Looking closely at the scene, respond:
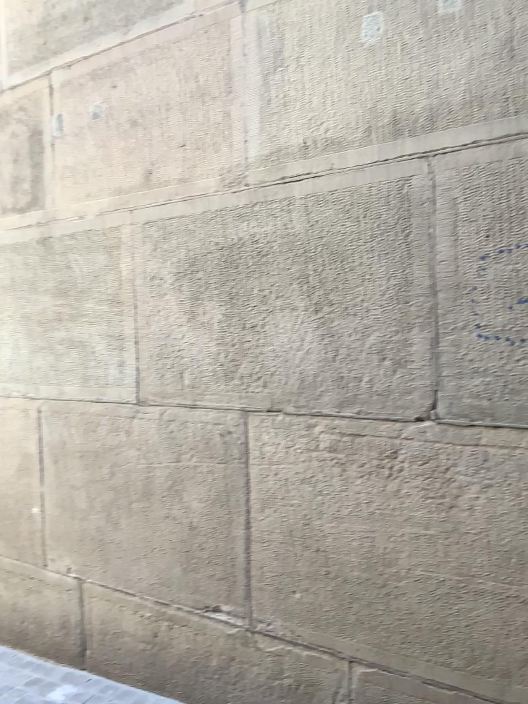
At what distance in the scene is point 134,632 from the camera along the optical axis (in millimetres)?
3075

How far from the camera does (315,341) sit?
2.44 meters

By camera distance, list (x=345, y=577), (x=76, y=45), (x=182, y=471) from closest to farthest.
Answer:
1. (x=345, y=577)
2. (x=182, y=471)
3. (x=76, y=45)

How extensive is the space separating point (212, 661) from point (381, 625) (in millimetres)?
877

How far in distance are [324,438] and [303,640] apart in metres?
0.81

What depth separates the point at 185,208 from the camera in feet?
9.10

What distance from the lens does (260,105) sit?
99.8 inches

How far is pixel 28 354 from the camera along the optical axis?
11.2ft

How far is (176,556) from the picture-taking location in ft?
9.49

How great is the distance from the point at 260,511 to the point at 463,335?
42.7 inches

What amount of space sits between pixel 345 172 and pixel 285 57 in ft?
1.76

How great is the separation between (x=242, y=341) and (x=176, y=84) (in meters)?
1.16

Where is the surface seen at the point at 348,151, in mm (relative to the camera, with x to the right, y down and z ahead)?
(305, -724, 2325)

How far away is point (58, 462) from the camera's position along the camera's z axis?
3326mm

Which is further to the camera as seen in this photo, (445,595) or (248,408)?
(248,408)

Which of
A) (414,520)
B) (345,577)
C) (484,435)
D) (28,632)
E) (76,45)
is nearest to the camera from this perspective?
(484,435)

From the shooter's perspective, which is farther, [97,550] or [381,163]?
[97,550]

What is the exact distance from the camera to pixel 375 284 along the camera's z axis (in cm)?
229

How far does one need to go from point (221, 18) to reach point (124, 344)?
147 centimetres

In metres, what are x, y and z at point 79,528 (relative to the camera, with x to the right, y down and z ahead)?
(-0.93, 0.90, 3.27)

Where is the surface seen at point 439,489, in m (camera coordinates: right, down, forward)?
(0.59, 0.47, 2.19)

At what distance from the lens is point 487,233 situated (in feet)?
6.76
